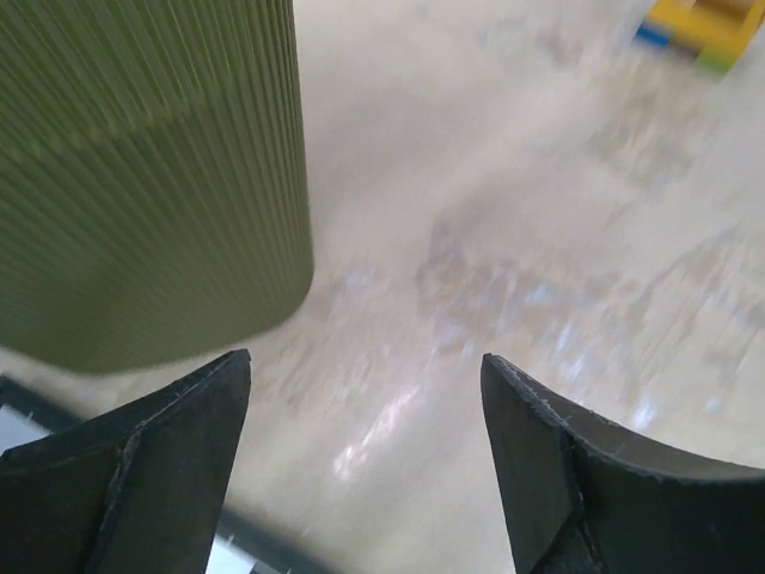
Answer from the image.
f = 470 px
How close are the fingertips to the trash bin at x=144, y=169, distance-wise?
Options: 42.0 cm | 20.6 cm | 10.1 cm
10.1 cm
